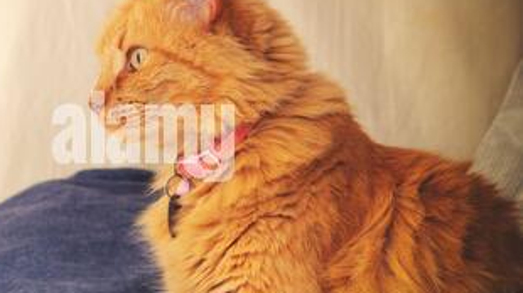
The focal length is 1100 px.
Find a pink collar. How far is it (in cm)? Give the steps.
Location: (206, 162)
Edges: (166, 192), (252, 127)
Size in the image = √((252 − 166)² + (192 − 127)²) = 108 px
True size ≈ 7.0 cm
Distance from the camera = focal length × true size / size in the image = 1100 × 7.0 / 108 = 71.3 cm
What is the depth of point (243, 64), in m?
0.700
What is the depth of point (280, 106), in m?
0.700
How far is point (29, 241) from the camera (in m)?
0.720
